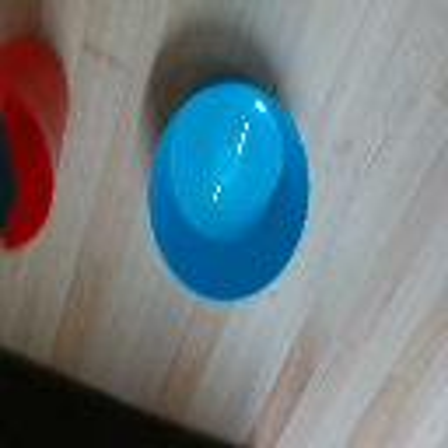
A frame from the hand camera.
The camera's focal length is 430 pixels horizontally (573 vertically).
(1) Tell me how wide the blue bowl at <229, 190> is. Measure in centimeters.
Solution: I'd put it at 11.6 cm.
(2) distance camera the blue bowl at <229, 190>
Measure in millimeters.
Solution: Close to 349 mm.
